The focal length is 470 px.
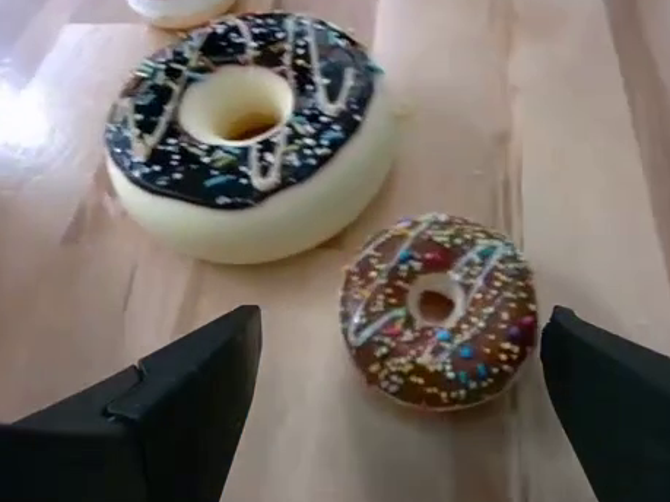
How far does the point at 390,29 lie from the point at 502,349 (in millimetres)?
136

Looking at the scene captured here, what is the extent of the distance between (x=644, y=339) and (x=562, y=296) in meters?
0.02

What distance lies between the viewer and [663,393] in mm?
65

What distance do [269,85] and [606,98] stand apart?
11.1cm

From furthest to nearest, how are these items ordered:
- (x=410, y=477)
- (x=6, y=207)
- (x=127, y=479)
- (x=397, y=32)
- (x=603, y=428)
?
(x=397, y=32) > (x=6, y=207) > (x=410, y=477) > (x=603, y=428) > (x=127, y=479)

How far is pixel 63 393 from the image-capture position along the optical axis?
12.7 cm

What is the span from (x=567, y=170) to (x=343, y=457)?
10.6 centimetres

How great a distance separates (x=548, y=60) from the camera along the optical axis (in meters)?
0.17

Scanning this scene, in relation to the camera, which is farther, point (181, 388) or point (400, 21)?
point (400, 21)

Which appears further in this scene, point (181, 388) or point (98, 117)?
point (98, 117)

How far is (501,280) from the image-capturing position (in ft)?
0.35

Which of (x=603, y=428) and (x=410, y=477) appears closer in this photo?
(x=603, y=428)

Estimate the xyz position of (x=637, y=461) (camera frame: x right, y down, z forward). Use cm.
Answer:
(4.7, 3.3, 7.1)

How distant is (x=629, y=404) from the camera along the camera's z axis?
7.2 cm

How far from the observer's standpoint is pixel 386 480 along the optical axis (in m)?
0.11

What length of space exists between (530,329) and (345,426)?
4.9cm

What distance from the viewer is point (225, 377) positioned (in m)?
0.09

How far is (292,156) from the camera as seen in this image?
0.12 m

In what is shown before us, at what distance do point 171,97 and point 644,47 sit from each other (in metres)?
0.16

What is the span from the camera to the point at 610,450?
0.253 ft

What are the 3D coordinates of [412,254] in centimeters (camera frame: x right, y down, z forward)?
(1.8, 0.1, 11.1)

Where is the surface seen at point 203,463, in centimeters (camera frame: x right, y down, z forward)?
(-2.1, 3.5, 7.8)

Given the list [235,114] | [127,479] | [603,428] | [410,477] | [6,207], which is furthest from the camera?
[6,207]
